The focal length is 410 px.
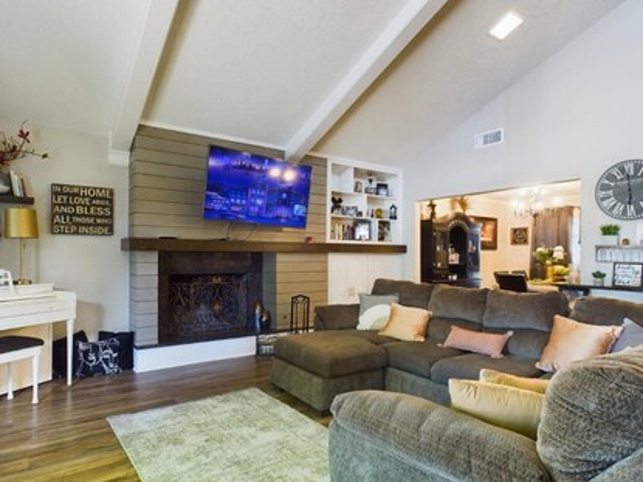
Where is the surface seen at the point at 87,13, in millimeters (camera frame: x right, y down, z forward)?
(-1748, -1695, 2984)

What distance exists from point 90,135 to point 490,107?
4.76 m

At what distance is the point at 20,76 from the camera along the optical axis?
11.1 ft

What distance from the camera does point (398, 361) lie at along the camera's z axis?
10.5 ft

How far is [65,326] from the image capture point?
159 inches

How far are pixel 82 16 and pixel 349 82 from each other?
2.33 metres

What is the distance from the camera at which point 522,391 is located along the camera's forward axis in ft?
4.47

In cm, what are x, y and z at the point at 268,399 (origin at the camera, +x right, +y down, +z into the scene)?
(-44, 130, 332)

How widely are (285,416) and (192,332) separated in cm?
212

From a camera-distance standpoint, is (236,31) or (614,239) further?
(614,239)

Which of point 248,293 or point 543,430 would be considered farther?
point 248,293

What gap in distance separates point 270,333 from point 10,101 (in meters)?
3.47

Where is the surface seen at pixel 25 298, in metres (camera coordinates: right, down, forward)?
(-2.40, 0.47, 3.20)

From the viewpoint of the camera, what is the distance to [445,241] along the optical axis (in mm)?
6738

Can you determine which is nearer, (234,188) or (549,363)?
(549,363)

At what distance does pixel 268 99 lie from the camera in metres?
4.26

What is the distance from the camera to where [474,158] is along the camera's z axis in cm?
549

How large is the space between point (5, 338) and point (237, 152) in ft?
8.83

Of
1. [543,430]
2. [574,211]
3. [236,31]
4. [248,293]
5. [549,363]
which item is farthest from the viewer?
[574,211]

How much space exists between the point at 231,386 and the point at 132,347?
4.14 ft

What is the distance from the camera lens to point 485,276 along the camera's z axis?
815cm

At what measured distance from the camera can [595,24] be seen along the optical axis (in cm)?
441

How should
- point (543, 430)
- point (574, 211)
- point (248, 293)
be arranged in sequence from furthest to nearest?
point (574, 211) > point (248, 293) > point (543, 430)
